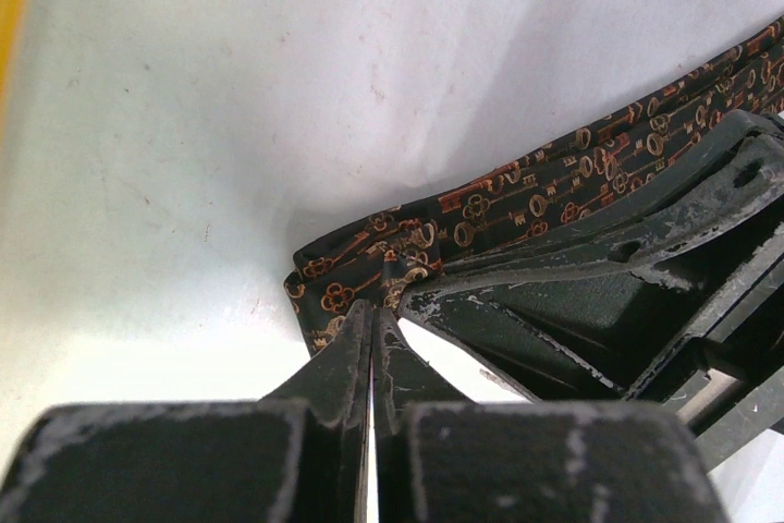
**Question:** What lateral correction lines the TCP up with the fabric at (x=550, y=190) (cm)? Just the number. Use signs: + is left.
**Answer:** -7.5

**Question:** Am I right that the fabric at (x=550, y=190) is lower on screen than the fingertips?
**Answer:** no

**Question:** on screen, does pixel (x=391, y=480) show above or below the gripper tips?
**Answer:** below

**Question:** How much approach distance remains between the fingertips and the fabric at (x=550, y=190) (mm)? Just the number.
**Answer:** 66

